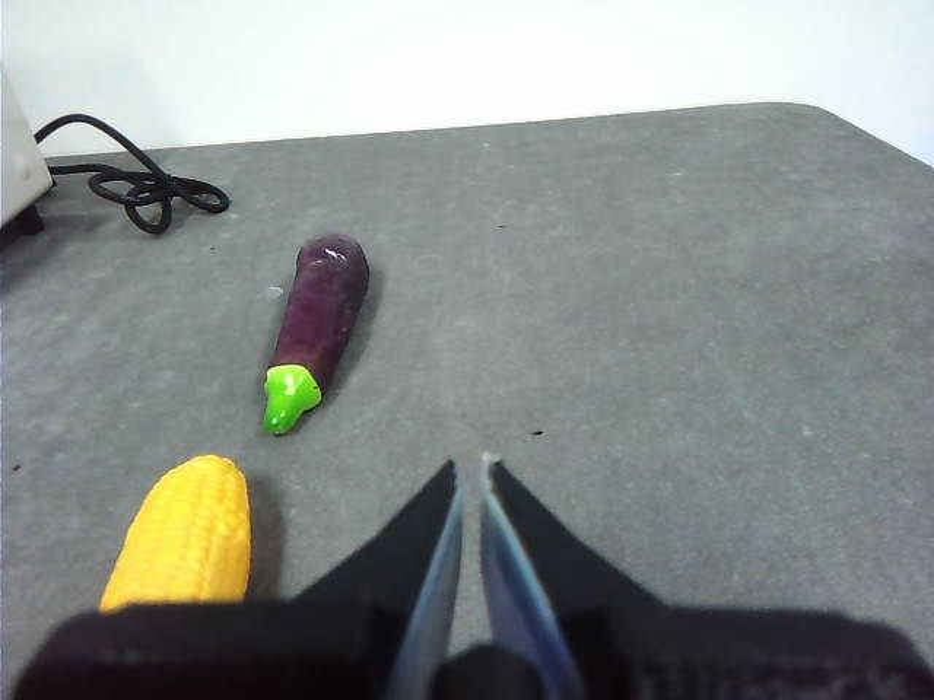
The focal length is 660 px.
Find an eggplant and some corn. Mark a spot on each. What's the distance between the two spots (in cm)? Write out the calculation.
Eggplant: pixel (332, 270), depth ≈ 38.1 cm
Corn: pixel (186, 547), depth ≈ 21.7 cm
Gap across the image ≈ 11.1 cm
Depth gap = 38.1 − 21.7 = 16.4 cm
Straight-line distance = √(gap across the image² + depth gap²) = √(11.1² + 16.4²) = 19.8 cm
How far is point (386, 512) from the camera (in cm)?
27.8
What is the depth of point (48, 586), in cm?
25.4
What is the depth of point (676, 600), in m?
0.238
